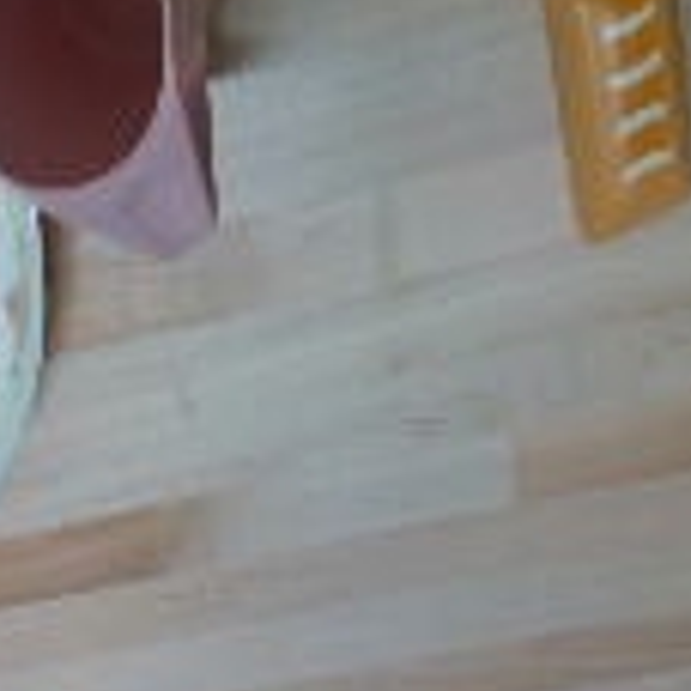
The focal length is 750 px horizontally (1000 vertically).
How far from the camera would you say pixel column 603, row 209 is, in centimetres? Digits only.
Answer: 32.6
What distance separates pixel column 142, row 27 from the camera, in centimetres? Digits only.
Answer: 32.1
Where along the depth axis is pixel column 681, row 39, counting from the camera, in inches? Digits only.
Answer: 12.1
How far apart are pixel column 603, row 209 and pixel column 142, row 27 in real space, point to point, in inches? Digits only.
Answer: 8.1
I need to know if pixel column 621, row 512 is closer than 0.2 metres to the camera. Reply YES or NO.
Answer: NO.
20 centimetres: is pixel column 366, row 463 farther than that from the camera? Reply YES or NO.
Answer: YES.
